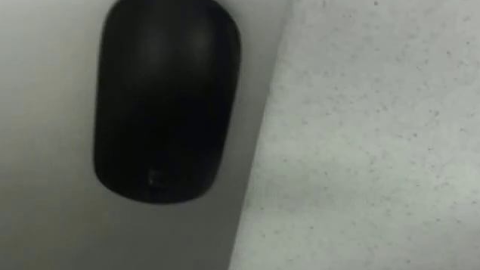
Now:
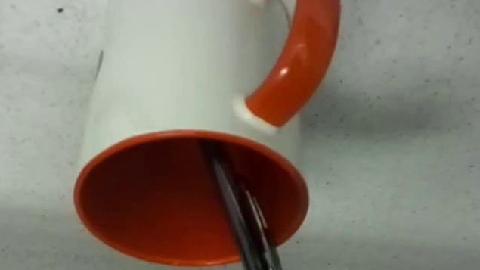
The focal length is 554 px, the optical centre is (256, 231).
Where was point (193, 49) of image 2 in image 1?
out of view
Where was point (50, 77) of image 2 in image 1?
out of view
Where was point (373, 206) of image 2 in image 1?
out of view
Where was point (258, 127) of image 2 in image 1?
out of view
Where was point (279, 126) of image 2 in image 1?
out of view
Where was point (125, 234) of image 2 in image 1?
out of view
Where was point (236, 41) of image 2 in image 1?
out of view
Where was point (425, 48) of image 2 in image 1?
out of view
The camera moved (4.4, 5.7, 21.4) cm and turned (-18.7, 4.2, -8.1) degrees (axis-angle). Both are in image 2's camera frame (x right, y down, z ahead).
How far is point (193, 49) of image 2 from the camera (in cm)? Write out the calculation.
In image 1: out of view, so can't triangulate
Depth ~ 18.4 cm
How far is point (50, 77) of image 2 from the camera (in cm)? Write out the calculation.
In image 1: out of view, so can't triangulate
Depth ~ 27.1 cm
